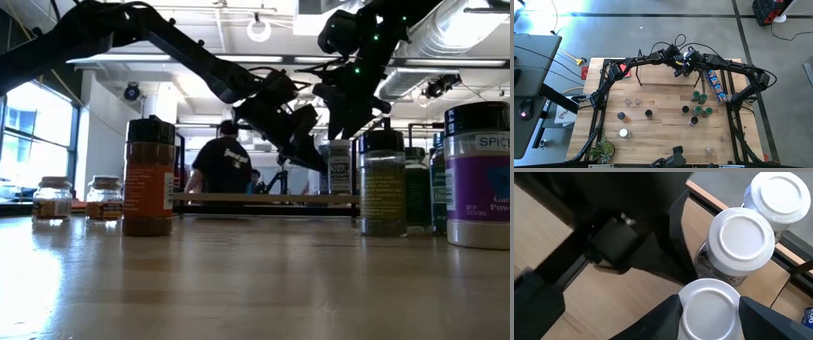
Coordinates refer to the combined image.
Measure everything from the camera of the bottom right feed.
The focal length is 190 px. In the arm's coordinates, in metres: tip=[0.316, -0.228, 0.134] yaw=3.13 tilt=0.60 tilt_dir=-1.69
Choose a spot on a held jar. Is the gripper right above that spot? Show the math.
Held jar: pixel (710, 315)
Spot straight below the gripper: (710, 303)
Error right in the picture ≈ 0.000 m
Error up in the picture ≈ -0.007 m
Picture right, in the arm's axes = (cos(yaw), sin(yaw)) = (cos(3.13), sin(3.13)) = (-1.000, 0.012)
Picture up, in the arm's axes = (-sin(yaw), cos(yaw)) = (-0.012, -1.000)
Move = error right × picture right + error up × picture up = 0.000 × (-1.000, 0.012) + (-0.007) × (-0.012, -1.000) = (0.000, 0.007) m
Goal = tip + move = (0.316, -0.228) + (0.000, 0.007) = (0.316, -0.221) m
Length of the move = √(0.000² + 0.007²) = 0.007 m
Lined up (within 0.02 m)? 0.007 < 0.02, so yes
